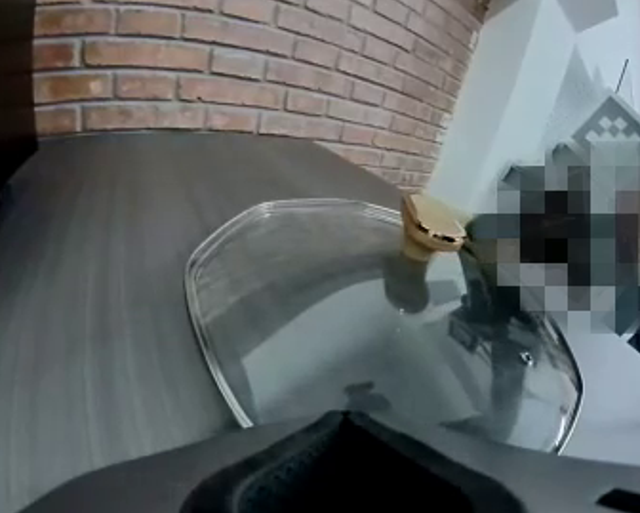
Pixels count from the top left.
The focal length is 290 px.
Between the spot at pixel (x=233, y=245) and the knob located at (x=431, y=227), the object deeper in the scene is the spot at pixel (x=233, y=245).
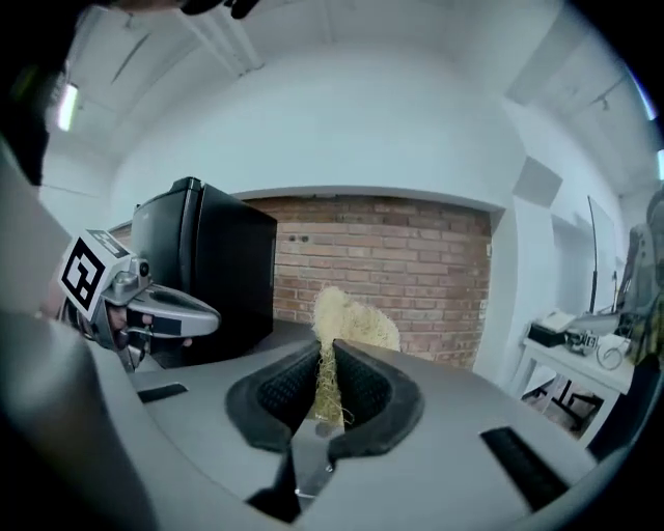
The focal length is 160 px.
Between the spot at pixel (x=327, y=300) and the spot at pixel (x=442, y=325), the object deeper in the scene is the spot at pixel (x=442, y=325).
